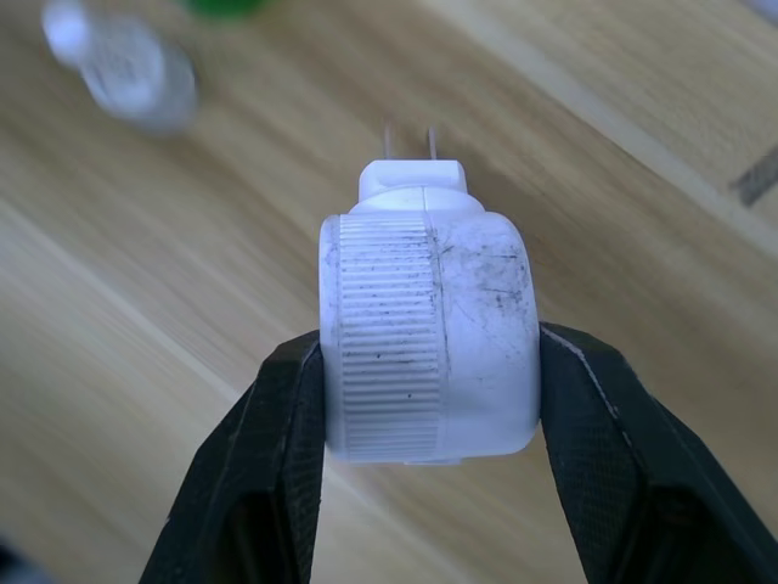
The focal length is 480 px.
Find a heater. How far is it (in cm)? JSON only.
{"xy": [428, 337], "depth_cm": 8.6}
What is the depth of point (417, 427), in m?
0.089
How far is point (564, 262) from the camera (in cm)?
15.5
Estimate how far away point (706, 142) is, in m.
0.151
